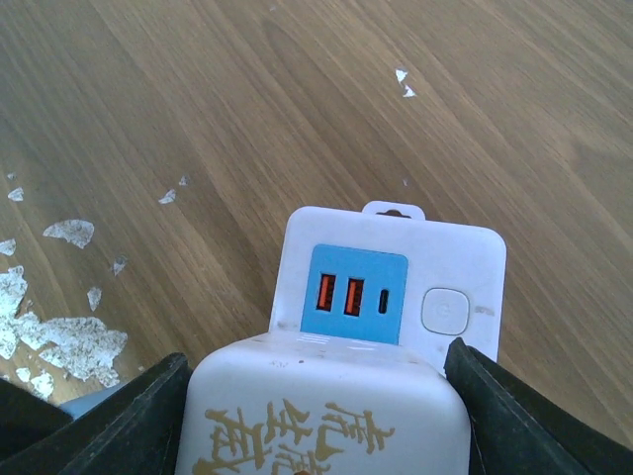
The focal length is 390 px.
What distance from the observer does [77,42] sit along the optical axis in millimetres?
209

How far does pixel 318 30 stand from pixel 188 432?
0.605 feet

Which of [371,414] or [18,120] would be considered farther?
[18,120]

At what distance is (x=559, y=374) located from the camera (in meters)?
0.15

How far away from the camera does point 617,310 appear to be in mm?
150

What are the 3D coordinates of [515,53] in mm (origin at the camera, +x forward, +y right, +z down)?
(175, 90, -85)

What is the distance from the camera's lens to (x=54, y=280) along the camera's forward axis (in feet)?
0.61

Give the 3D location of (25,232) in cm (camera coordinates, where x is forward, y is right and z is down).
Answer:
(19.2, -14.7, -0.4)

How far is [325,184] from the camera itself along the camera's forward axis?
6.91 inches

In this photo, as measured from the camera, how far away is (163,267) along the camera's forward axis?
0.585 feet

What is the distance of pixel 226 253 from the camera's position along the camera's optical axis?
0.576 ft

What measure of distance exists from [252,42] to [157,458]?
0.19 meters

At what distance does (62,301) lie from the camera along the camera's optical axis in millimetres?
182

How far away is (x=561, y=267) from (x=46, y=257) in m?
0.23

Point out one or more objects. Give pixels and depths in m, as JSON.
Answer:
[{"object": "plug", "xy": [316, 381], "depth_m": 0.074}]

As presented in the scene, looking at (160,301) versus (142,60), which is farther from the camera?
(142,60)

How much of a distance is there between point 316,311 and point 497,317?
0.06 meters

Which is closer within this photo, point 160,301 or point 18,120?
point 160,301
